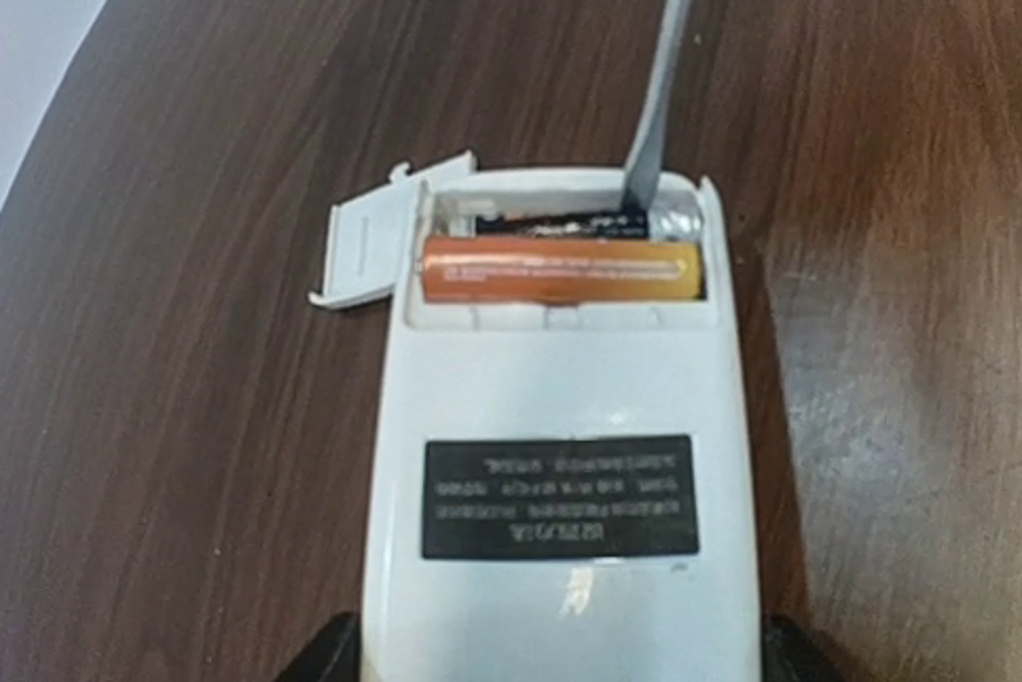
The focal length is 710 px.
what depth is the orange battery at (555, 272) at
10.8 cm
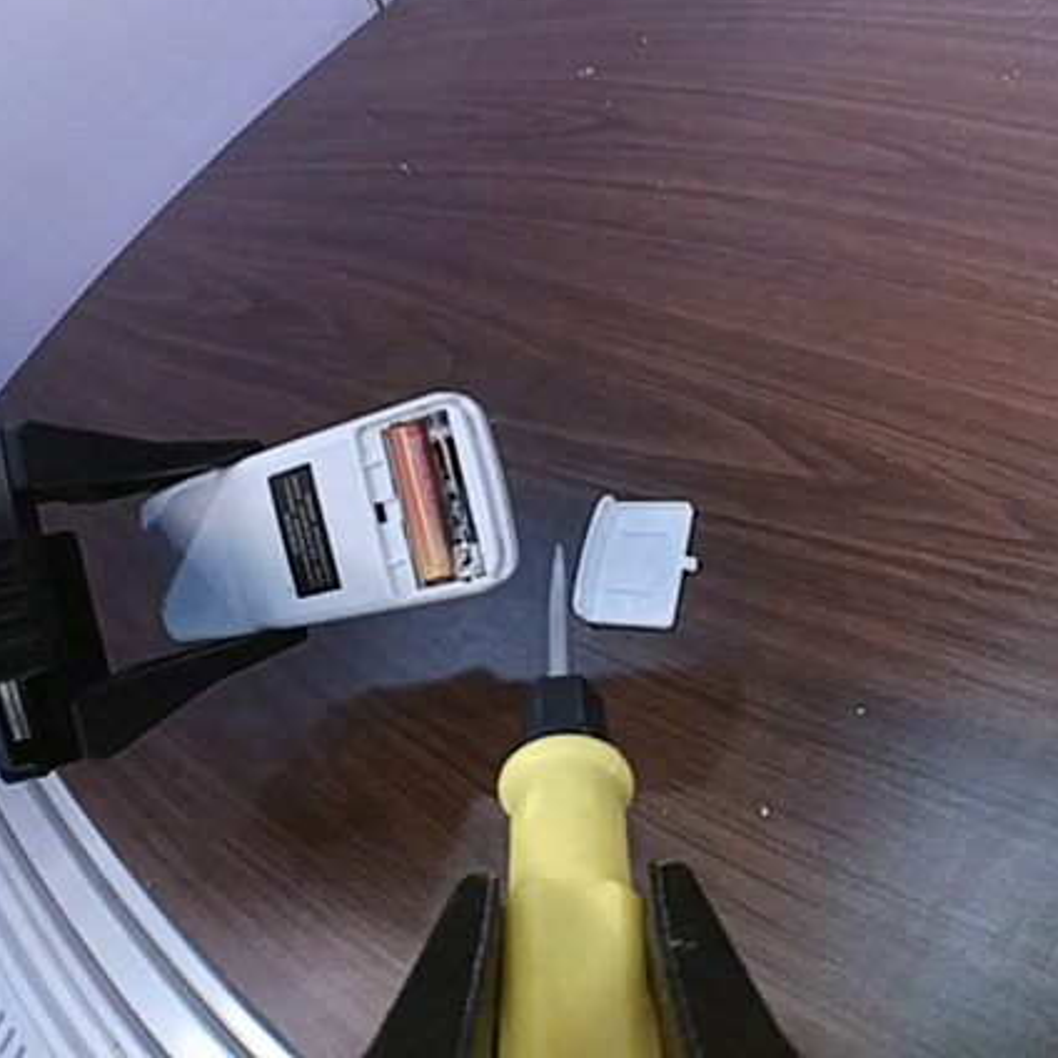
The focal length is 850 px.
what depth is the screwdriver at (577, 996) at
6.9 cm
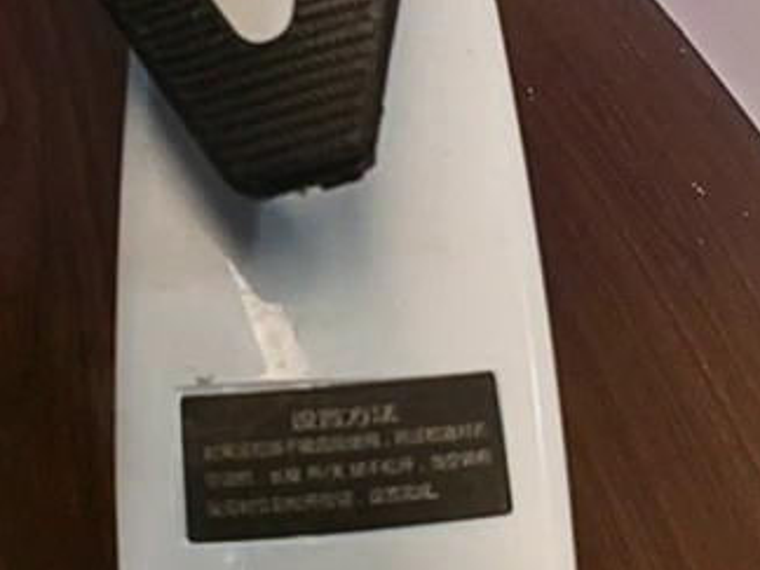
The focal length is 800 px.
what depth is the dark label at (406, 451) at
8.5 cm
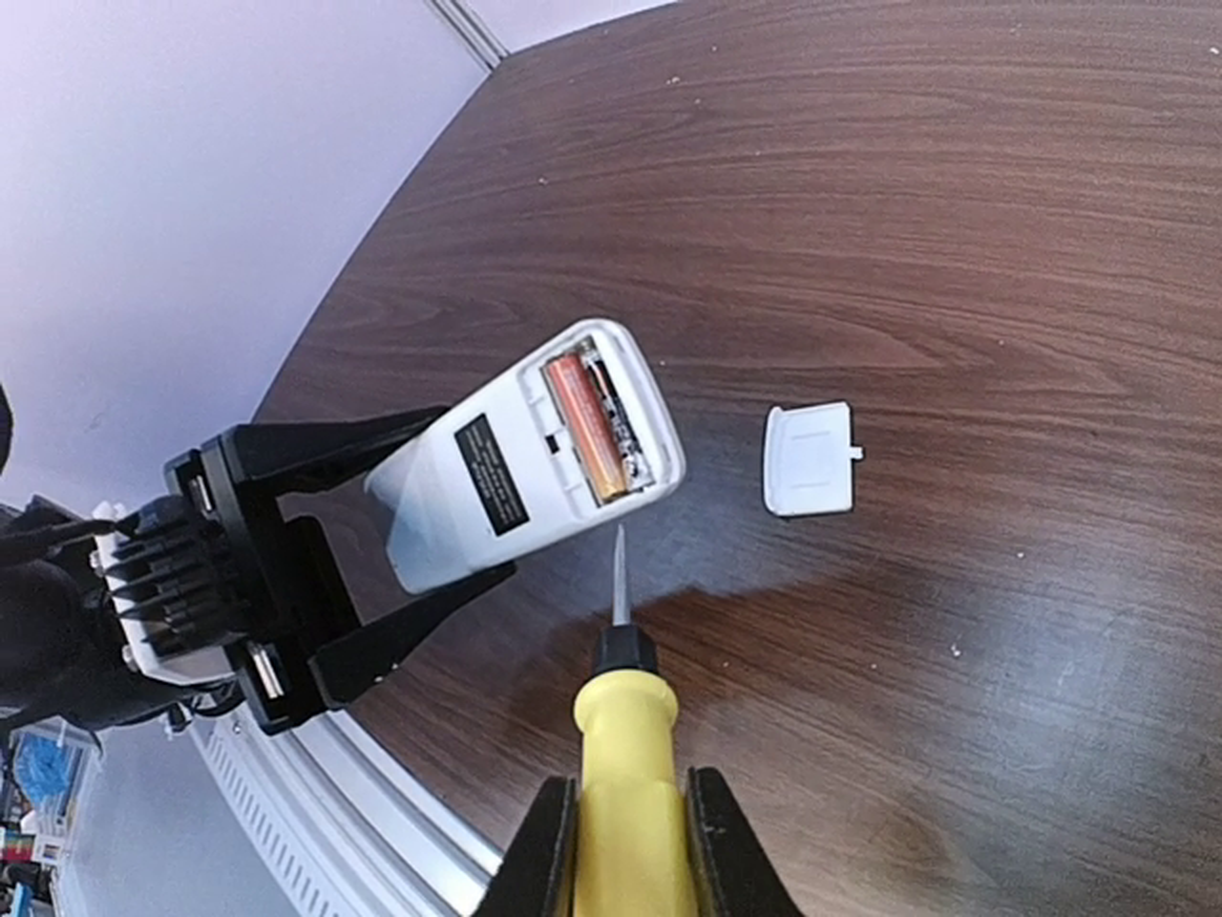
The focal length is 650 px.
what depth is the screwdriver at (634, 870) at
6.8 cm
